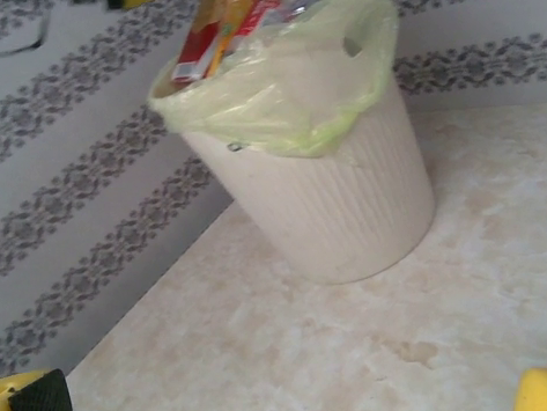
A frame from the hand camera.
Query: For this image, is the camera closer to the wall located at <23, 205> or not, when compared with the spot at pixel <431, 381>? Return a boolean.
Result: false
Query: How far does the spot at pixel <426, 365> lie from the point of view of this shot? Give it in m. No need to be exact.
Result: The camera is 0.42 m from the spot at pixel <426, 365>.
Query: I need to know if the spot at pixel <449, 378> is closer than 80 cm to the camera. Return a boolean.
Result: true
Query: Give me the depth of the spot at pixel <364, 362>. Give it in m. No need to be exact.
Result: 0.46 m.
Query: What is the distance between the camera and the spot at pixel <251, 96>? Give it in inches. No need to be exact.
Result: About 16 in from the camera.
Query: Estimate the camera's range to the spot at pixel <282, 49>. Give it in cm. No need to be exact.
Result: Its depth is about 39 cm.
